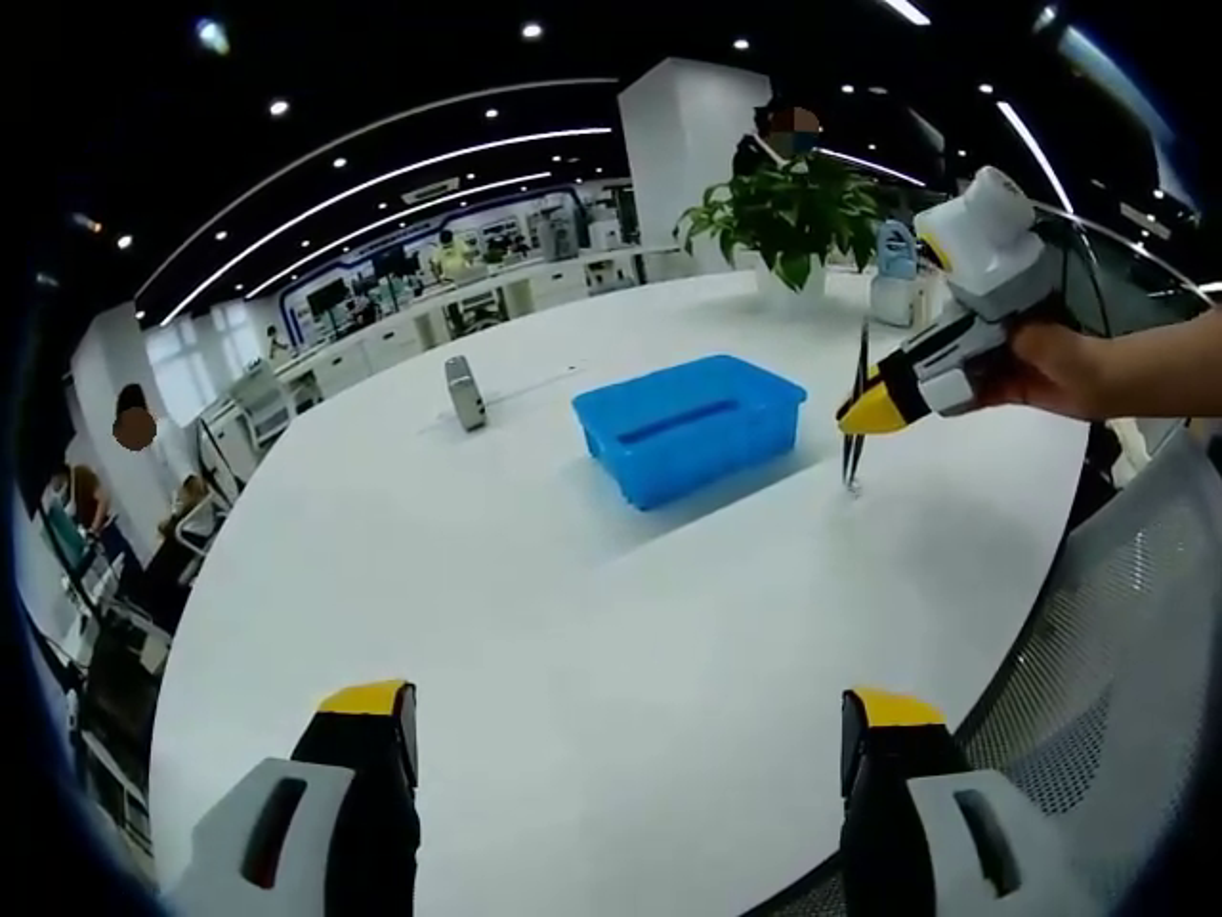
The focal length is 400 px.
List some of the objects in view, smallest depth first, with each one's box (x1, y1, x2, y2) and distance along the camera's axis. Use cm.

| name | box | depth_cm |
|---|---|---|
| blue plastic basket | [573, 355, 806, 510] | 30.8 |
| green potted plant | [674, 153, 878, 296] | 47.6 |

